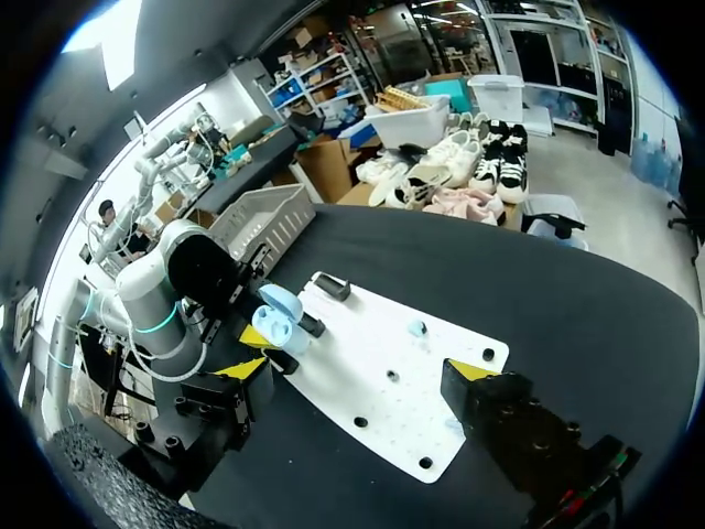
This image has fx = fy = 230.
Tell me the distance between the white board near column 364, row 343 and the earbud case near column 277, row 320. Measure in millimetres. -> Somewhere around 125 millimetres.
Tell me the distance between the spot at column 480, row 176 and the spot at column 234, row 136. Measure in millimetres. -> Somewhere around 3608 millimetres.
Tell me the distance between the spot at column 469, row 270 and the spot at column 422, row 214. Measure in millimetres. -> Somewhere around 143 millimetres.
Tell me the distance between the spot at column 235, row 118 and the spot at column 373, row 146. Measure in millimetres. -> Somewhere around 3658 millimetres.
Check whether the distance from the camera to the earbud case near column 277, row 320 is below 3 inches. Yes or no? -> No
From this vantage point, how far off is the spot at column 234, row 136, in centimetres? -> The spot at column 234, row 136 sits about 272.6 centimetres away.
